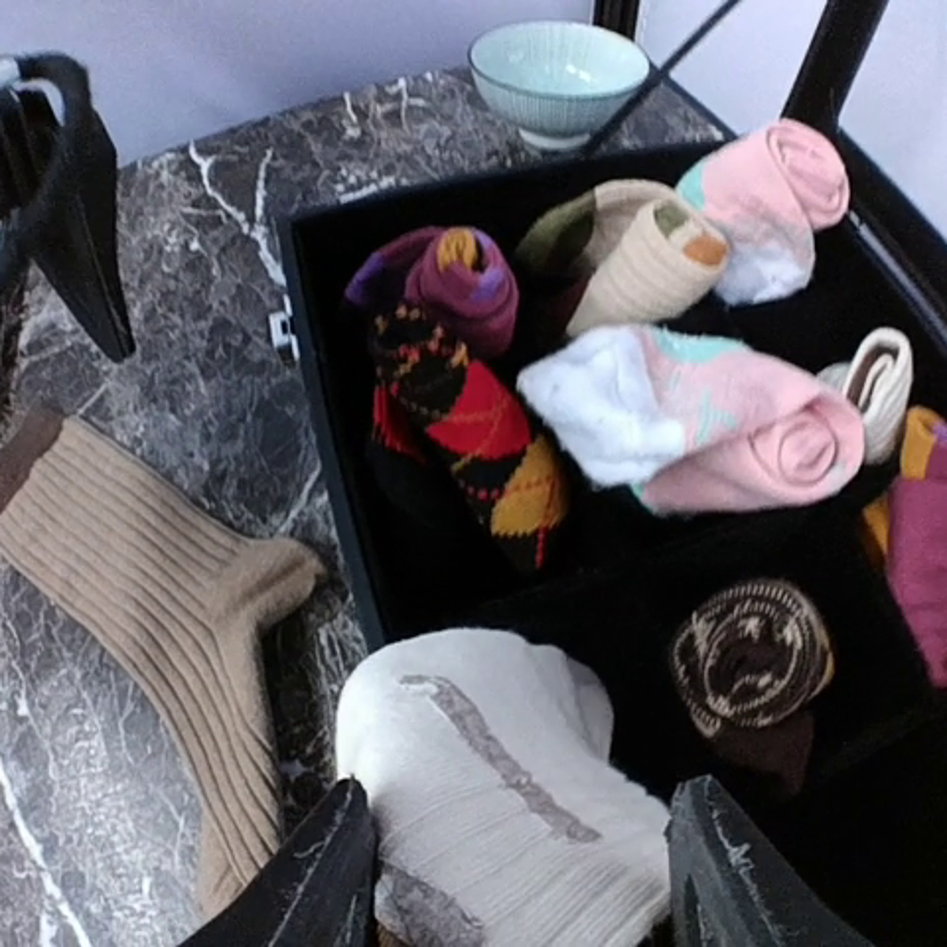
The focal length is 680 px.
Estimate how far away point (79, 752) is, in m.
0.215
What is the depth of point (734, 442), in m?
0.195
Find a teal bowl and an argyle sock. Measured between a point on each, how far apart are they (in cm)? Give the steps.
Teal bowl: pixel (557, 77), depth ~ 39.2 cm
Argyle sock: pixel (500, 458), depth ~ 21.2 cm
Difference across the image ~ 25.7 cm
Depth difference = 39.2 - 21.2 = 18.0 cm
Straight-line distance = sqrt(difference across the image**2 + depth difference**2) = sqrt(25.7**2 + 18.0**2) = 31.4 cm
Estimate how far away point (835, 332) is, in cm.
26.8
